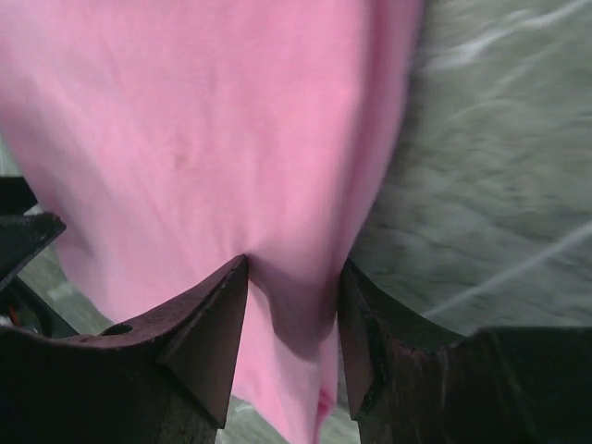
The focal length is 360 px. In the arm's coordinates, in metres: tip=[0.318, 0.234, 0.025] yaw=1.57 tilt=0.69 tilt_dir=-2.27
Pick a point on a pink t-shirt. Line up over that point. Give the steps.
Pink t-shirt: pixel (194, 133)
Where the gripper would land: (290, 265)
Gap right in the image ≈ -0.038 m
Gap up in the image ≈ 0.052 m
Image right, in the arm's axes = (cos(yaw), sin(yaw)) = (cos(1.57), sin(1.57)) = (0.001, 1.000)
Image up, in the arm's axes = (-sin(yaw), cos(yaw)) = (-1.000, 0.001)
Move = gap right · image right + gap up · image up = -0.038 · (0.001, 1.000) + 0.052 · (-1.000, 0.001) = (-0.052, -0.038) m
Goal = tip + move = (0.318, 0.234) + (-0.052, -0.038) = (0.266, 0.196) m
Length of the move = √((-0.052)² + (-0.038)²) = 0.064 m
Lined up before the move (within 0.02 m)? 0.064 ≥ 0.02, so no
